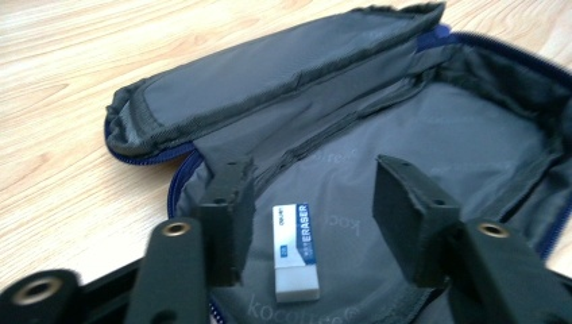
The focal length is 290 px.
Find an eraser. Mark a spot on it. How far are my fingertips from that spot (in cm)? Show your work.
Where the fingertips would meet: pixel (311, 181), depth ≈ 11.4 cm
Eraser: pixel (294, 257), depth ≈ 12.3 cm
Forward = object depth − fingertip depth = 12.3 − 11.4 = 0.9 cm
Right of the fingertips ≈ -0.6 cm
Down from the fingertips ≈ 3.2 cm
Straight-line distance = √(forward² + right² + down²) = √(0.9² + (-0.6)² + 3.2²) = 3.4 cm
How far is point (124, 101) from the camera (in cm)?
18.1
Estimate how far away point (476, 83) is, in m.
0.196
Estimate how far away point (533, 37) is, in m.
0.256
